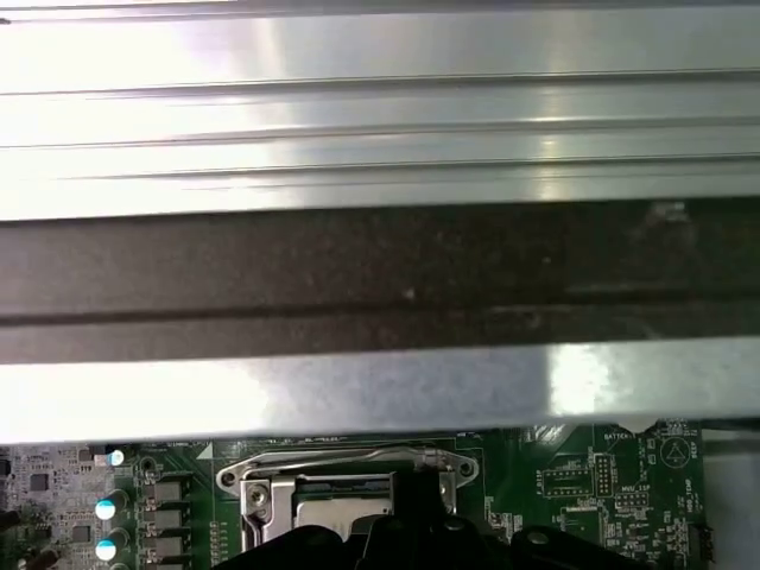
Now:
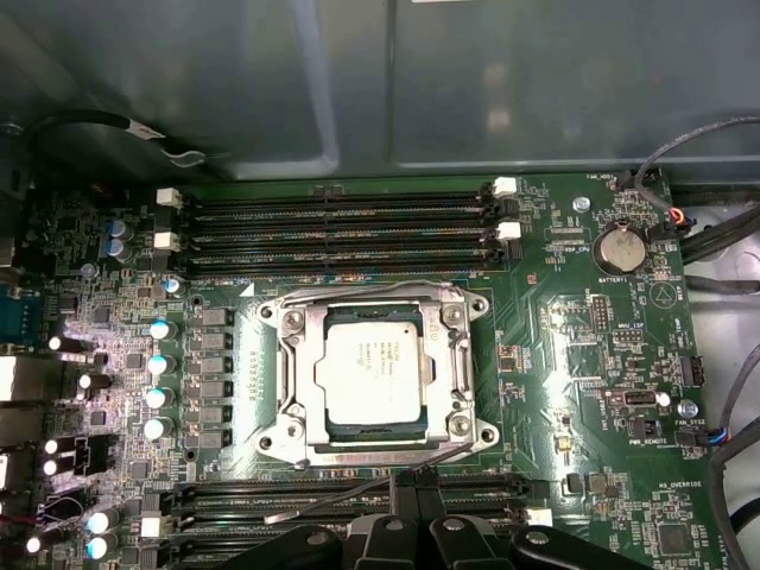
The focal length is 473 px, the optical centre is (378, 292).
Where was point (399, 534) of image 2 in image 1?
on the gripper
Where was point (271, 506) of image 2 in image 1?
out of view
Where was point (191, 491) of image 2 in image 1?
out of view
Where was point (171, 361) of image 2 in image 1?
[123, 535]
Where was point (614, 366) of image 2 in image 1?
[614, 534]
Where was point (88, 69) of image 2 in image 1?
out of view
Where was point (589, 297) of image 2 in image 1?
[592, 456]
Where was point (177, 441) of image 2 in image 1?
out of view
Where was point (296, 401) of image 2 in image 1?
out of view
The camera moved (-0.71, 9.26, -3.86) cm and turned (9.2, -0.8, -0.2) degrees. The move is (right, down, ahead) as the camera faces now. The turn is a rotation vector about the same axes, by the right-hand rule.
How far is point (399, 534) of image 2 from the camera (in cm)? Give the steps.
Match in image 1: it moves with the camera, so can't triangulate
Depth ≈ 10.5 cm
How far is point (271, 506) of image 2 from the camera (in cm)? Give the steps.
Match in image 1: out of view, so can't triangulate
Depth ≈ 19.1 cm
